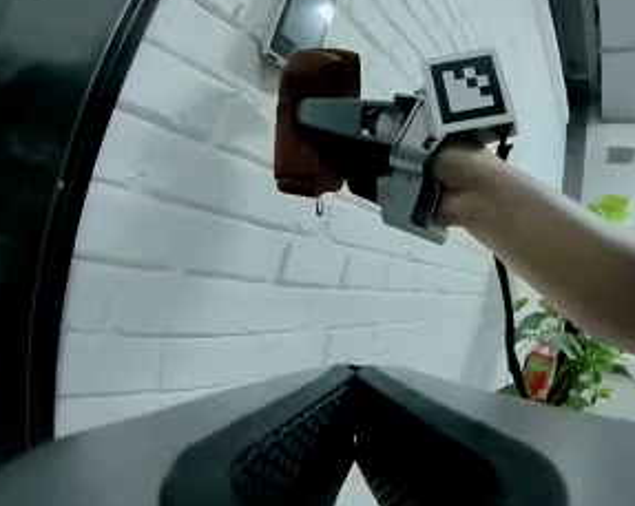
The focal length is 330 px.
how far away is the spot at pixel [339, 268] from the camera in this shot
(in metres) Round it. 0.50
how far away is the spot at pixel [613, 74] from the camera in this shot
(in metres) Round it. 2.14
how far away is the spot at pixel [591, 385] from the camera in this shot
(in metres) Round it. 1.14
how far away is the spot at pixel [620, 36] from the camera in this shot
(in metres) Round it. 1.68
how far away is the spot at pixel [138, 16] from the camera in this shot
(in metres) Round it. 0.22
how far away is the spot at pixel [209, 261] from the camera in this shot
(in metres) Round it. 0.35
